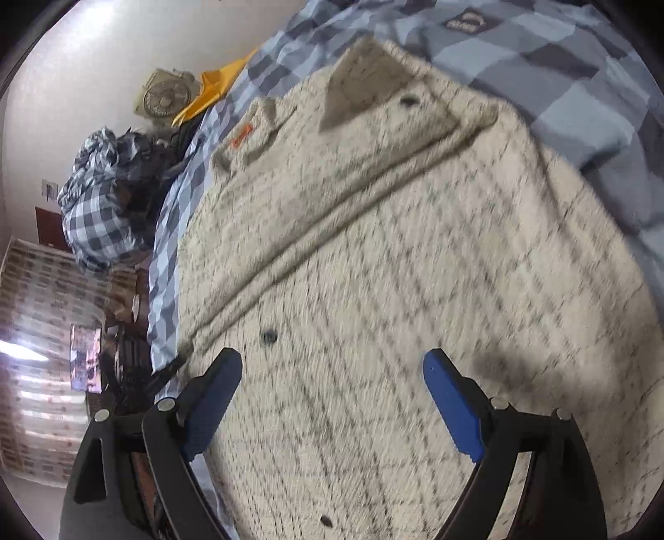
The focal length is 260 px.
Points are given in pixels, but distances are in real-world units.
point-to-point distance the point at (481, 407)–the point at (496, 414)	6 millimetres.
range to the point at (481, 407)	69 millimetres.
the point at (490, 405) distance to camera	70 millimetres.
range to the point at (523, 422)	59 millimetres.
